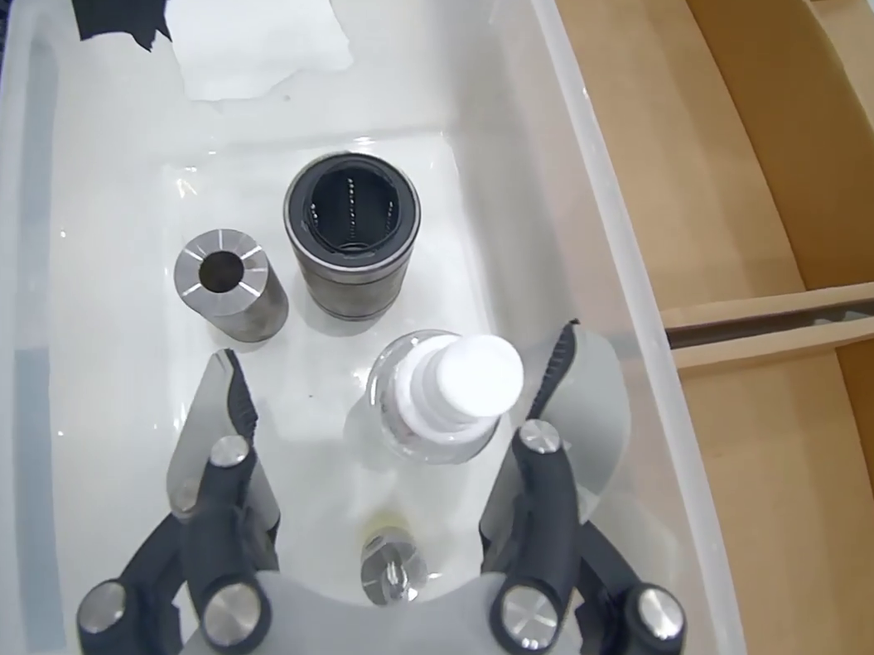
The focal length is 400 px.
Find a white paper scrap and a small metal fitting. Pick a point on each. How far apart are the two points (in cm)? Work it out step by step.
White paper scrap: pixel (255, 36), depth ~ 16.4 cm
Small metal fitting: pixel (390, 565), depth ~ 14.4 cm
Offset across the image ~ 22.1 cm
Depth offset = 16.4 - 14.4 = 2.0 cm
Total distance = sqrt(offset across the image**2 + depth offset**2) = sqrt(22.1**2 + 2.0**2) = 22.2 cm
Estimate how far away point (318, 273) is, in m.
0.152
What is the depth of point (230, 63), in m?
0.174
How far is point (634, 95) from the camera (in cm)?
25.6
